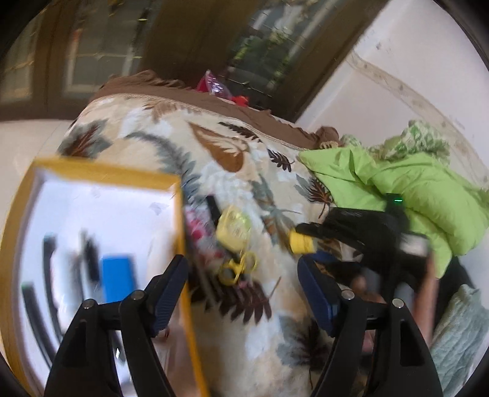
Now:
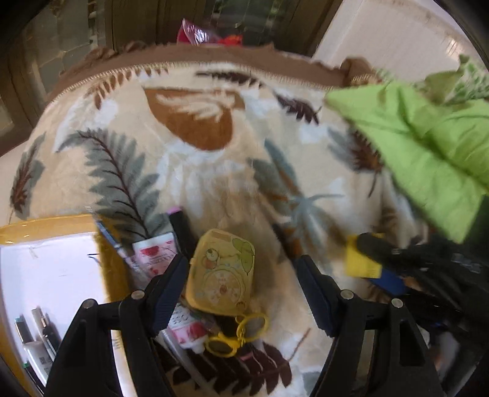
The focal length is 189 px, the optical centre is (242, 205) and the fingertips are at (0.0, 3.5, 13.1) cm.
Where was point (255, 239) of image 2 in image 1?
[250, 219]
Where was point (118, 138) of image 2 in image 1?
[178, 147]
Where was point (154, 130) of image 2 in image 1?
[201, 150]
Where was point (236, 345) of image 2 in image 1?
[239, 271]
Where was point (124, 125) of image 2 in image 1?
[181, 140]
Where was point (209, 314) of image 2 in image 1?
[225, 248]
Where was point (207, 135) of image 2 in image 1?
[229, 162]
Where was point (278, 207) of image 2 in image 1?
[263, 207]
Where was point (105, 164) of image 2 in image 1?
[168, 159]
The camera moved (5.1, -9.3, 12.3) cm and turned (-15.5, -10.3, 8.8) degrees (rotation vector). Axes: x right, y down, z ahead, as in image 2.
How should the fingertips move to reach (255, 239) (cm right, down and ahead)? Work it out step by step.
In image 1: (250, 219)
Lens distortion: small
Corrected for the turn = (250, 219) rotated by (15.5, 10.3, -8.8) degrees = (283, 163)
Parallax in y = 163 - 239 = -76 px
Pixels from centre = 163 - 205 = -42 px
Depth = (focal length * move down - pixels from centre * move ahead) / parallax = (189 * (-9.3) - (-42) * 12.3) / (-76) = (-1757.7 - (-516.6)) / (-76) = -1241.1 / (-76) = 16.3 cm
Right of the camera = (x - centre x) * depth / focal length = (255 - 242) * 16.3 / 189 = 1.1 cm
Down from the camera = (y - centre y) * depth / focal length = (239 - 205) * 16.3 / 189 = 2.9 cm
From the fingertips = (right, down, depth) - fingertips = (1.1, 2.9, 16.3) - (0.0, 3.5, 13.1) = (1.1, -0.6, 3.2) cm
If I closed now, would that point be between the fingertips? no
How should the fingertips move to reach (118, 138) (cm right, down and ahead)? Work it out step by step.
In image 1: (178, 147)
Lens distortion: too large to triangulate
Depth by eye ~ 15.6 cm
Right of the camera ~ -13.0 cm
Down from the camera ~ -7.0 cm
From the fingertips = (right, down, depth) - fingertips = (-13.0, -7.0, 15.6) - (0.0, 3.5, 13.1) = (-13.0, -10.5, 2.5) cm
If I closed now, would that point be between the fingertips? no
